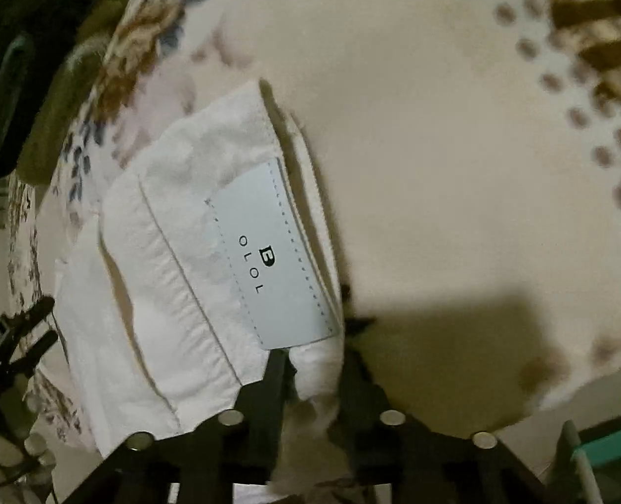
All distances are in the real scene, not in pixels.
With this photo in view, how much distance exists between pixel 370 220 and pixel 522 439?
0.358 feet

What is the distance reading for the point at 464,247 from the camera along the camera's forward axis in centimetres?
9.5

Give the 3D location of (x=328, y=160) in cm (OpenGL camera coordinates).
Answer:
(0.7, 3.6, -11.6)

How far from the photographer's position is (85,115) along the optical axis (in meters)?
0.256

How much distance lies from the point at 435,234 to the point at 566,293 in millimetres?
54

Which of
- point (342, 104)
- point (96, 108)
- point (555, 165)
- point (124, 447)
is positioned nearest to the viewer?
point (124, 447)

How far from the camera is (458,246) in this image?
95 mm

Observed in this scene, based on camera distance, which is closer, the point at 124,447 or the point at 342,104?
the point at 124,447

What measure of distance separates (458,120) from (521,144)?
2.4 centimetres

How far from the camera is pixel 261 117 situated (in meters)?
0.109

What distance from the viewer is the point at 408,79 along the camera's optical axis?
0.325 feet

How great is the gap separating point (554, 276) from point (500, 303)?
0.90 inches

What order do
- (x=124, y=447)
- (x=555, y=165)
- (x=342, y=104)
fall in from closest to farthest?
1. (x=124, y=447)
2. (x=555, y=165)
3. (x=342, y=104)

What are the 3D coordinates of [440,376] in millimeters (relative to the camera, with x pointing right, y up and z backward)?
(49, -45, -99)

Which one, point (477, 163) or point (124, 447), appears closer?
point (124, 447)

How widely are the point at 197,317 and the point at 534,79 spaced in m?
0.166

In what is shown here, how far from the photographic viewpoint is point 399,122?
0.102 metres

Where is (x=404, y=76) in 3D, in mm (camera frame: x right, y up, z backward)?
(36, 68, -100)

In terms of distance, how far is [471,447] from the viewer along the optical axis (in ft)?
0.185

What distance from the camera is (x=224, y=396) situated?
114mm

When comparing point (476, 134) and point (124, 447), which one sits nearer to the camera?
point (124, 447)

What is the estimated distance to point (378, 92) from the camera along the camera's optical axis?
0.105 m

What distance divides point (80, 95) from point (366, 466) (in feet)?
1.499
